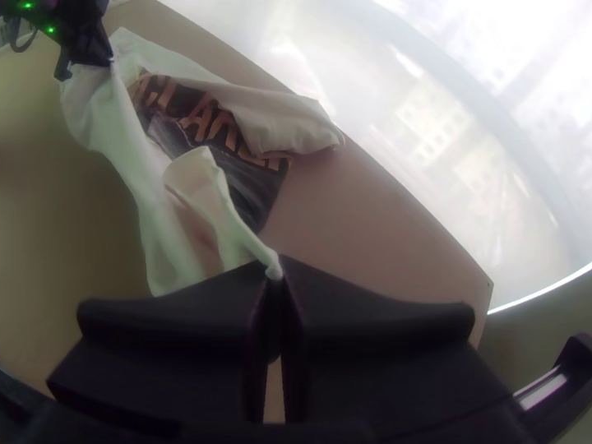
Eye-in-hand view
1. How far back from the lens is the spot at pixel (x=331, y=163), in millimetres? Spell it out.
four hundred seventy-eight millimetres
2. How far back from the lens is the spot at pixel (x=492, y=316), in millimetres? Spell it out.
seven hundred sixty-eight millimetres
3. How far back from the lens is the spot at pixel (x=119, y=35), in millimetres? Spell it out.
four hundred twenty-six millimetres
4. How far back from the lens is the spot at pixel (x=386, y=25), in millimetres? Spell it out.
five hundred eight millimetres
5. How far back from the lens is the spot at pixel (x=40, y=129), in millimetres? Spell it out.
three hundred one millimetres
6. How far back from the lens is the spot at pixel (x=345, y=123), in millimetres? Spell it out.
seven hundred sixty-three millimetres
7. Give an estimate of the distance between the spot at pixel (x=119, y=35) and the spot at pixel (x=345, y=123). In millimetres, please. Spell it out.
six hundred thirty-nine millimetres
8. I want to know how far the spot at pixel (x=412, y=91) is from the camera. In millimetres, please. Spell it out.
five hundred eighty-six millimetres
